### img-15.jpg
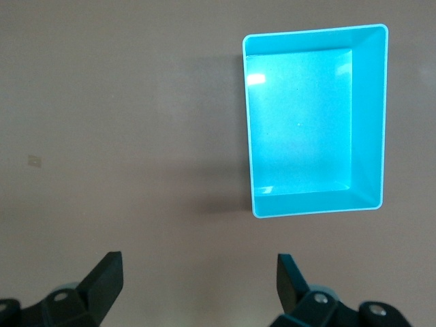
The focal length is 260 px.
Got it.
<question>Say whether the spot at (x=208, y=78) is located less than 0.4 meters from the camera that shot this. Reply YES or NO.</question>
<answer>NO.</answer>
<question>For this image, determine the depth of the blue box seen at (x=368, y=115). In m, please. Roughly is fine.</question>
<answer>Close to 0.50 meters.</answer>
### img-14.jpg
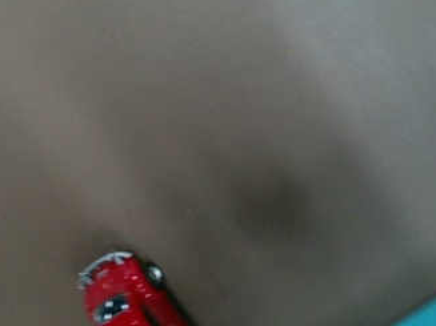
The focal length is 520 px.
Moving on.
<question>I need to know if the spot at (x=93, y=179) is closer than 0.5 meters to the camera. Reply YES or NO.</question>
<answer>YES.</answer>
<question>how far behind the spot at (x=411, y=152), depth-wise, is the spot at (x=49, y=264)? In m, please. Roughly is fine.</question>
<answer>It's 0.04 meters deeper.</answer>
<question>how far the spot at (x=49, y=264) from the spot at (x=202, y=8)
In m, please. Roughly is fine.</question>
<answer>roughly 0.18 meters</answer>
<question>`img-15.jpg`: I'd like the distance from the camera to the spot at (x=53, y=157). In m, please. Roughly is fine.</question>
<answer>About 0.57 meters.</answer>
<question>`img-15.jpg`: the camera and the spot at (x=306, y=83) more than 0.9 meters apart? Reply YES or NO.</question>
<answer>NO.</answer>
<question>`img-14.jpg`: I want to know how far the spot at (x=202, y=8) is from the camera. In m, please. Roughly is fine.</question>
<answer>About 0.27 meters.</answer>
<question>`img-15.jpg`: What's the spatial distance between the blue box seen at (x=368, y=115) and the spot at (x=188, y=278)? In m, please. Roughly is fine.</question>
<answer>Roughly 0.52 meters in a straight line.</answer>
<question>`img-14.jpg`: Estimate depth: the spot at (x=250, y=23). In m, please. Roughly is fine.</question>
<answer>About 0.27 meters.</answer>
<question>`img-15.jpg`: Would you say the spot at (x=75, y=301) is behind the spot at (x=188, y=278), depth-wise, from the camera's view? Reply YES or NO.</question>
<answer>NO.</answer>
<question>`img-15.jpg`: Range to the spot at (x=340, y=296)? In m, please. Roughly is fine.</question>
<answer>That's 0.62 meters.</answer>
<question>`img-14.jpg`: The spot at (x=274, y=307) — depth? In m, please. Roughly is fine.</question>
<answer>Roughly 0.30 meters from the viewpoint.</answer>
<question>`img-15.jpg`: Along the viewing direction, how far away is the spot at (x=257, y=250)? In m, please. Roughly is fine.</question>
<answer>0.60 meters or so.</answer>
